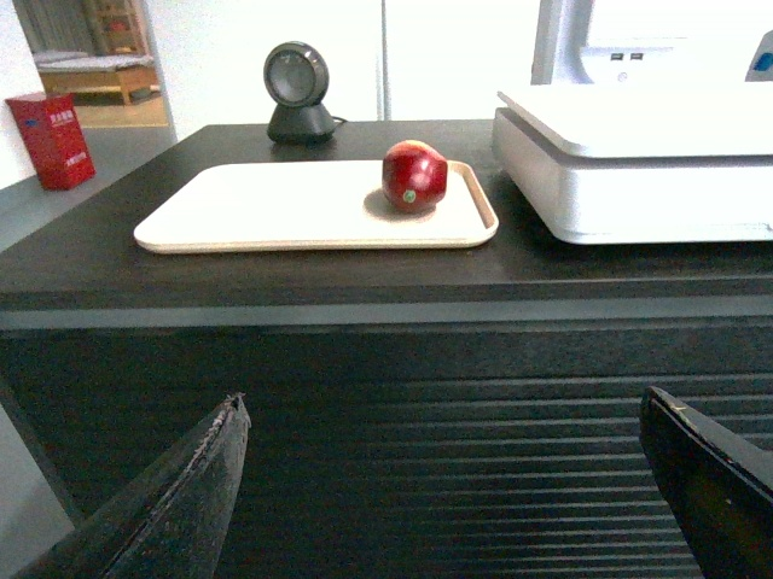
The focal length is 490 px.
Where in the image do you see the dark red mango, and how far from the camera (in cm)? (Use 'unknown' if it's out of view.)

(413, 179), 42.2 cm

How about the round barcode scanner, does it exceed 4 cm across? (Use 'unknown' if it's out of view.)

Yep

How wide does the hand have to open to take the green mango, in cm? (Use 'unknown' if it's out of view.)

unknown

